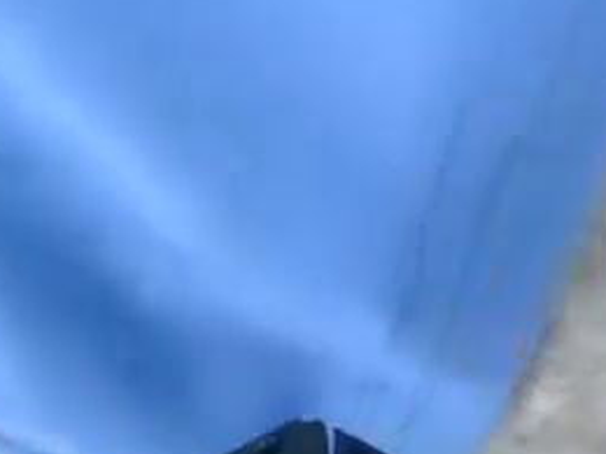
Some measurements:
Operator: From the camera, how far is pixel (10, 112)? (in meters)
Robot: 0.136
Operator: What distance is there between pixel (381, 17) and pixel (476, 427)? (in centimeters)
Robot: 6.9
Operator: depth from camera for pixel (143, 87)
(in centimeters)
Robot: 12.9
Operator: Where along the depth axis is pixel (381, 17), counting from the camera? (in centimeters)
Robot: 12.1
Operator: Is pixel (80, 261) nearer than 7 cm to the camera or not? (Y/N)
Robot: N
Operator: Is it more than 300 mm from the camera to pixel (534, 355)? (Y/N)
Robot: N
